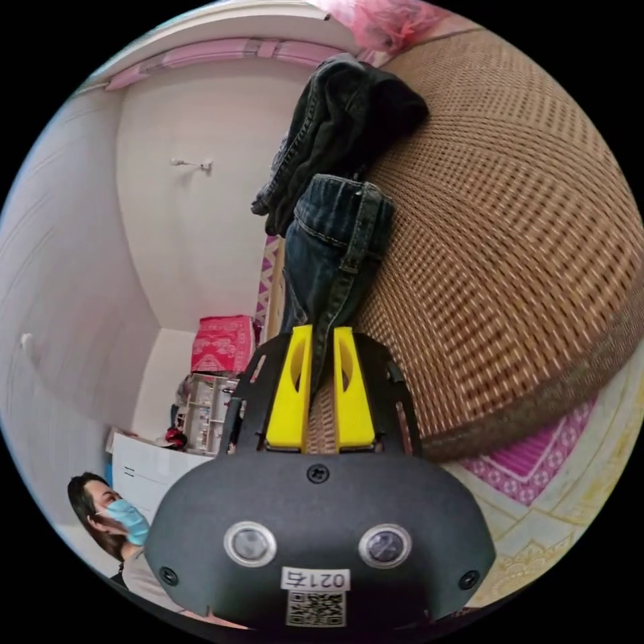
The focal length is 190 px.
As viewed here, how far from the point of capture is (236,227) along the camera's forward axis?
2.162m

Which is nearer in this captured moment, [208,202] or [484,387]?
[484,387]

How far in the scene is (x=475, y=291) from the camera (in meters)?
0.111

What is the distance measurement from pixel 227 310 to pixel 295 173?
11.921ft

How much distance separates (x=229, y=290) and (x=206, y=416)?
7.661ft

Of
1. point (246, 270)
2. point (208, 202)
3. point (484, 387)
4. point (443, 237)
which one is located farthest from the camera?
point (246, 270)

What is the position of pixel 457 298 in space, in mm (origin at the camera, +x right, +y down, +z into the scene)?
(103, -23, 127)

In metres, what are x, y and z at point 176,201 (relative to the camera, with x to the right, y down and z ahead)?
(-1.887, -1.601, 1.663)

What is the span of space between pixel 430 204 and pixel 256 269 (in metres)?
2.955

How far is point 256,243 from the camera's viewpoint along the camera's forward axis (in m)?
2.398

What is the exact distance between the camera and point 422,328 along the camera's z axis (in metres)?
0.159

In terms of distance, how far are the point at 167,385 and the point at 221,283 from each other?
2.367 m

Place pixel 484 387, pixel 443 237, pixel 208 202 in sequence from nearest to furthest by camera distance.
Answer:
pixel 484 387 → pixel 443 237 → pixel 208 202

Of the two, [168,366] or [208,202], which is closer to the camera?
[208,202]

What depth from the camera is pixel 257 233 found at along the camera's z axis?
7.481ft

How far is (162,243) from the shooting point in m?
2.052

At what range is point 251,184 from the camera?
5.783 ft

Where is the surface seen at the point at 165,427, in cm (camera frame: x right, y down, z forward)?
(-299.1, 187.4, 252.2)

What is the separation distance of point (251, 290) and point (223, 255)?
790 mm

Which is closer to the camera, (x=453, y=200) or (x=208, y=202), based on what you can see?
(x=453, y=200)

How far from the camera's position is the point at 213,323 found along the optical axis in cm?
345.2

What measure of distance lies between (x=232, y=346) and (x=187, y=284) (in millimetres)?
1398

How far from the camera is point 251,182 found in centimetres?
174.5
